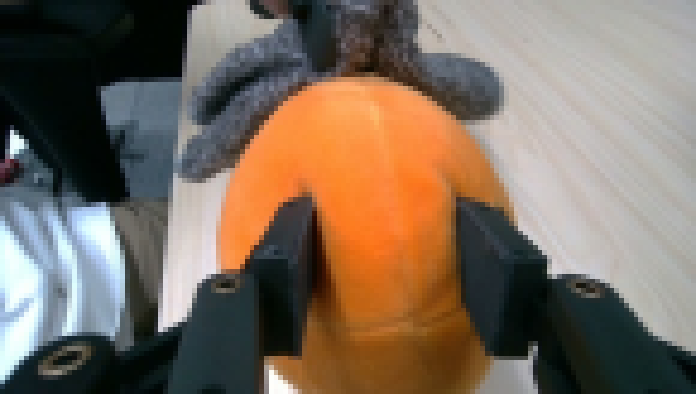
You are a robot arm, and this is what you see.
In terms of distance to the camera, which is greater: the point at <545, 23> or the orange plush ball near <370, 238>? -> The point at <545, 23>
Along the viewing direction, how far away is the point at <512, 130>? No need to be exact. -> 28 cm
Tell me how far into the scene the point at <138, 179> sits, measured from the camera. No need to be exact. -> 120 cm
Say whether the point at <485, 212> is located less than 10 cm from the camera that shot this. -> Yes
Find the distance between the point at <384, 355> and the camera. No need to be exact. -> 8 cm
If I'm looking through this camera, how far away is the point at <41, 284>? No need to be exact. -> 25 cm
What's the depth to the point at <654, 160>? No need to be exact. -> 25 cm
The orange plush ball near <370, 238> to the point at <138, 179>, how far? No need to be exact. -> 132 cm
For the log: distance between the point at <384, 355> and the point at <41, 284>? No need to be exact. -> 28 cm
